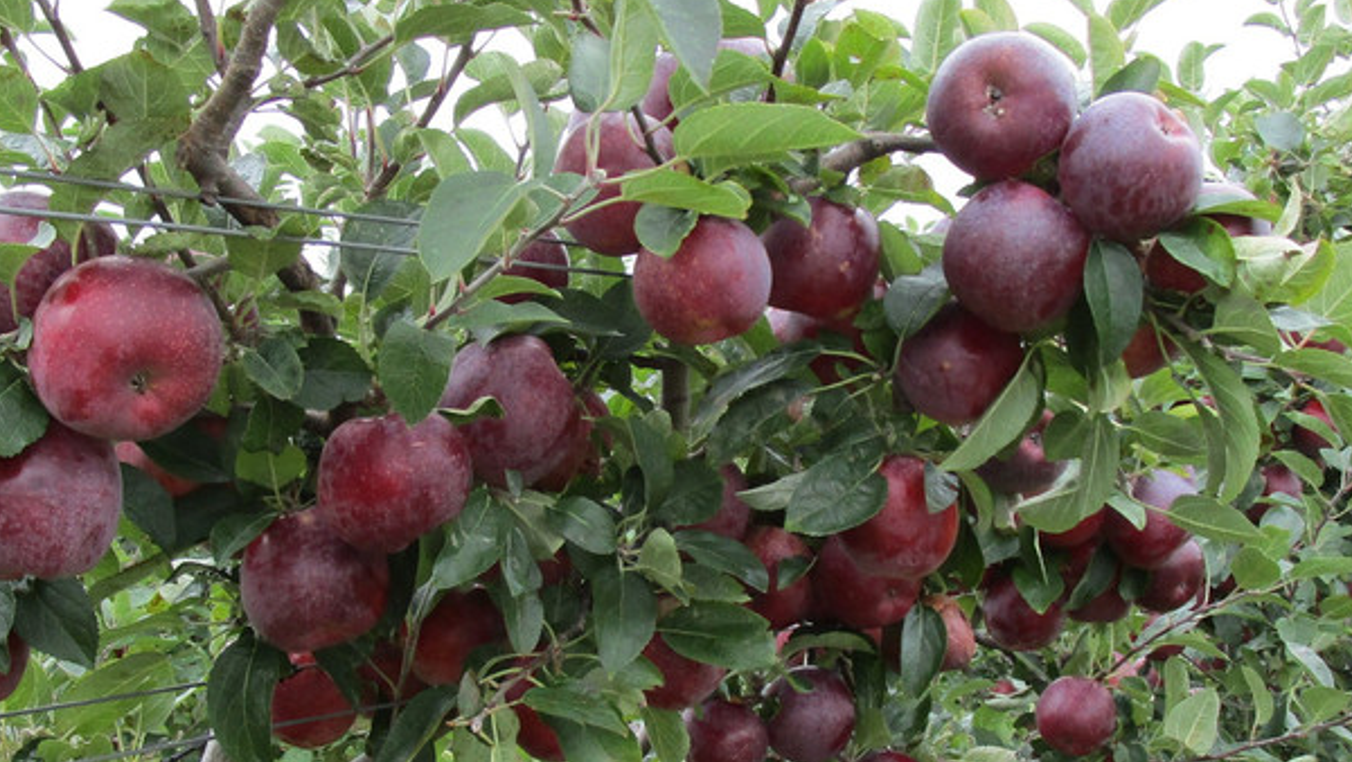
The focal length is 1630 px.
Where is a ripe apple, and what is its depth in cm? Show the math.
Position in the image: (125, 348)
Endpoints: (28, 361), (221, 334)
Apparent span = √((221 - 28)² + (361 - 334)²) = 195 px
Physical span ≈ 7.6 cm
Distance = focal length × physical span / apparent span = 1630 × 7.6 / 195 = 63.5 cm
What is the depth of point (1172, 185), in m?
0.67
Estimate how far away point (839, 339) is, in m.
0.81
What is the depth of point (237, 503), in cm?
77.0
